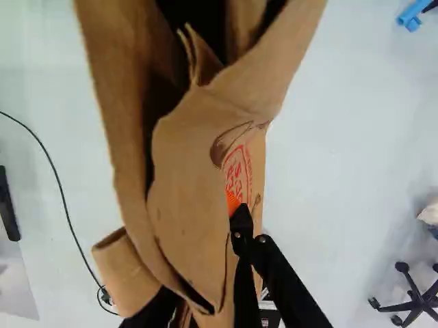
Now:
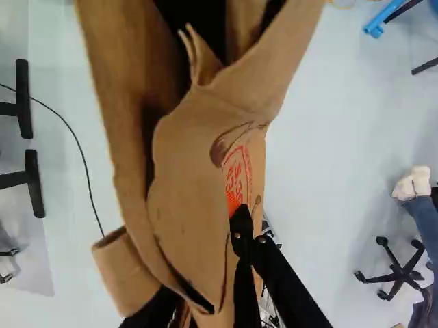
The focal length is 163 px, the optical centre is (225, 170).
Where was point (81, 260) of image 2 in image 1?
[64, 286]
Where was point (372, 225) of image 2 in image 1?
[393, 250]
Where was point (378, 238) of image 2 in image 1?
[397, 263]
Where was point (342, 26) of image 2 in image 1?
[372, 14]
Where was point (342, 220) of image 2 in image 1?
[360, 245]
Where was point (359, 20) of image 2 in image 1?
[393, 6]
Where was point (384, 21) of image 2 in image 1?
[423, 10]
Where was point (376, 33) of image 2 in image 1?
[413, 24]
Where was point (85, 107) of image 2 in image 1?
[54, 116]
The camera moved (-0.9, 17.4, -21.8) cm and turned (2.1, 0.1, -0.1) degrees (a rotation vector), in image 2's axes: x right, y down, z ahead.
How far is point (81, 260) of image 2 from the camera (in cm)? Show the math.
In image 1: (64, 286)
Lens distortion: too large to triangulate
Depth by eye ≈ 148.7 cm
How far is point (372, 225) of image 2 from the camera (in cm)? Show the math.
In image 1: (393, 250)
Lens distortion: too large to triangulate
Depth by eye ≈ 140.1 cm
